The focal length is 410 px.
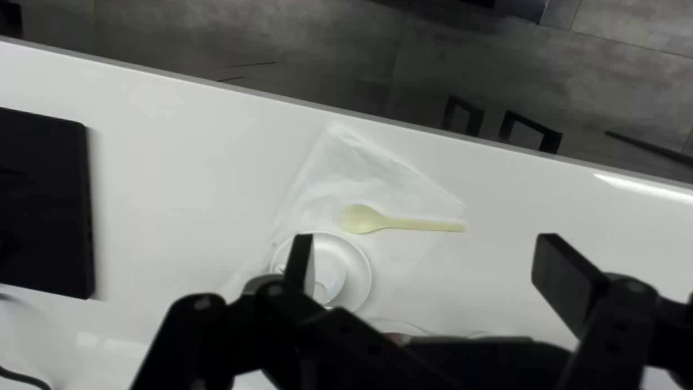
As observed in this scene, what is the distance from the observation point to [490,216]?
459 mm

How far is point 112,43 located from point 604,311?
1.465 m

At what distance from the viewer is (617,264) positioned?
18.40 inches

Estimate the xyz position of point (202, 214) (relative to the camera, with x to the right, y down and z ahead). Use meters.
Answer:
(-0.171, 0.023, 0.491)

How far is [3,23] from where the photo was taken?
117.7 cm

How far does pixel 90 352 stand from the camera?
0.585m

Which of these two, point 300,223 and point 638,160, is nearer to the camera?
point 300,223

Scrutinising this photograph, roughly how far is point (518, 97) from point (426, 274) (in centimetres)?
88.4

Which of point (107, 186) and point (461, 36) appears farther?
point (461, 36)

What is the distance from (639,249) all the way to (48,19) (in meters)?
1.564

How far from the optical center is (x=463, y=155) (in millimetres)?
437

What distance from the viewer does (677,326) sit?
0.359 ft

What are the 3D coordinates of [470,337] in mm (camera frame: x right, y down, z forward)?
(156, 180, 517)

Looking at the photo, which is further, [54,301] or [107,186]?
[54,301]

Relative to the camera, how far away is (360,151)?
44.2cm

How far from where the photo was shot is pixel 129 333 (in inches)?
22.32

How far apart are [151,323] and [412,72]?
937 millimetres
